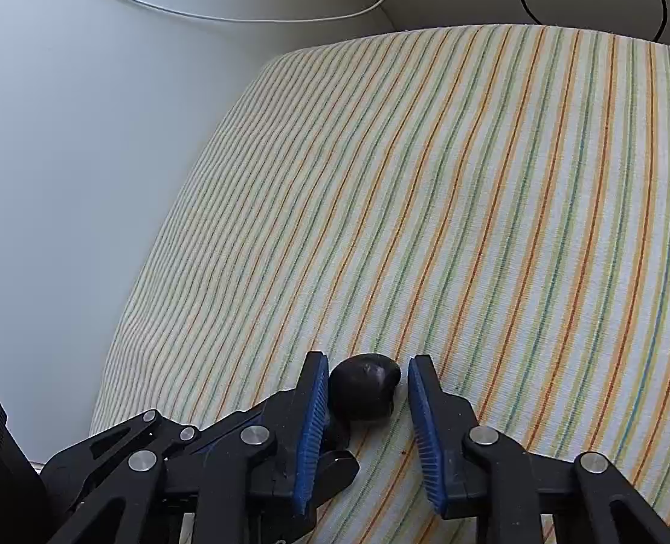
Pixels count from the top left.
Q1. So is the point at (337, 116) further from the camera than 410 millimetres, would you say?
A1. no

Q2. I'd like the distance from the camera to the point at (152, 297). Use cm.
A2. 23.6

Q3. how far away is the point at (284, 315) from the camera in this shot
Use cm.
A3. 15.5

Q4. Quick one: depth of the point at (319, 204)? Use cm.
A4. 16.7

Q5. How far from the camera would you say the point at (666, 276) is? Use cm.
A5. 7.5

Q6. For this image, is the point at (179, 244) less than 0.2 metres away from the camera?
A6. no

